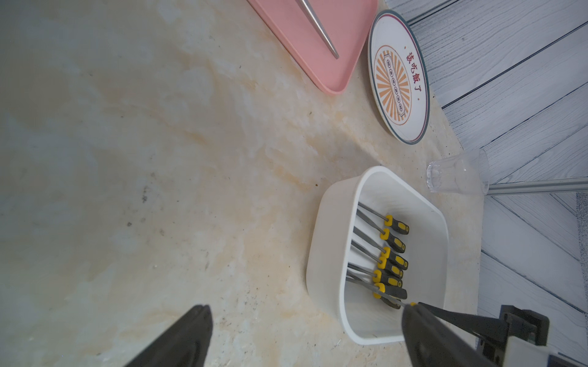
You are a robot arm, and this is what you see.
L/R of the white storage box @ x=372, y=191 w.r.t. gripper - Right
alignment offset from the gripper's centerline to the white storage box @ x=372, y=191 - Right by 0.099m and down by 0.037m
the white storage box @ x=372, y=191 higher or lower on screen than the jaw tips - Higher
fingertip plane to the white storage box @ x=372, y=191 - 0.179m
